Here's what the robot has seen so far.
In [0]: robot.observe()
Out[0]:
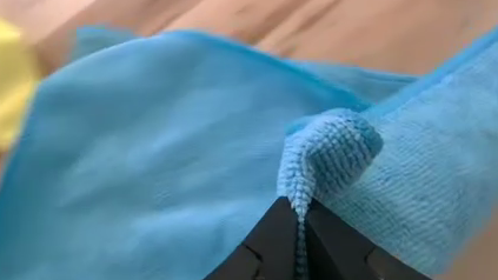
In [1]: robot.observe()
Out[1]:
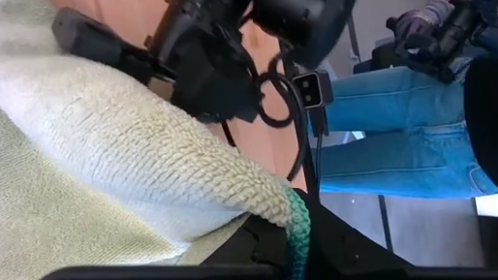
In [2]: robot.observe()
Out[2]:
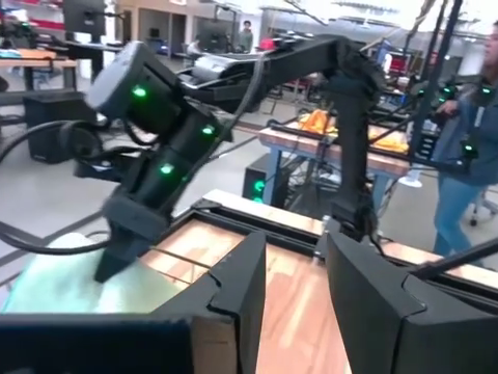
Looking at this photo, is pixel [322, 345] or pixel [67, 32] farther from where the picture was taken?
pixel [67, 32]

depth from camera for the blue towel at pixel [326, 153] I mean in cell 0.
10.5 cm

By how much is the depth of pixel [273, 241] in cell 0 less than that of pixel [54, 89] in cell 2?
355.8 cm

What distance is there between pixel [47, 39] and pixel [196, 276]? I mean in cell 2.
386.9 cm

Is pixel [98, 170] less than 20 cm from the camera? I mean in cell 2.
no

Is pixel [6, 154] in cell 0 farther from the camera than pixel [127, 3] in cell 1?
no

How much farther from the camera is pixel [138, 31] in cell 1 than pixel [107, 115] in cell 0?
12.7 cm

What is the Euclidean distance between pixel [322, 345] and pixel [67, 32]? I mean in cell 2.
422.6 cm

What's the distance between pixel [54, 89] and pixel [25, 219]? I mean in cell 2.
185.4 cm

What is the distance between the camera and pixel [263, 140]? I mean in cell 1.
39.8 cm

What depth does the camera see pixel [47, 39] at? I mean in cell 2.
353.5 cm

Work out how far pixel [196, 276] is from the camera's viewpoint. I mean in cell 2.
62.8 cm

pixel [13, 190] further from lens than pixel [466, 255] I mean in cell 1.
no

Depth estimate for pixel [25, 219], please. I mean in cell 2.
235.5 cm

